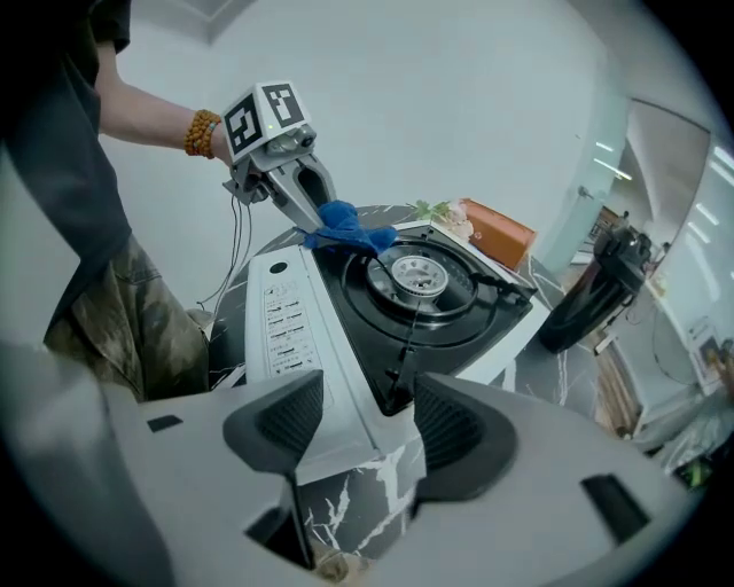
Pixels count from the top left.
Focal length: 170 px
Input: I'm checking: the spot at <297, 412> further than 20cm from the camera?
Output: No.
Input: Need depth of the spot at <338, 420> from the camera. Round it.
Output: It's roughly 10cm from the lens.
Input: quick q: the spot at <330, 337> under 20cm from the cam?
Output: Yes.
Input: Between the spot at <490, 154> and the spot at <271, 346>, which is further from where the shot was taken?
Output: That would be the spot at <490, 154>.
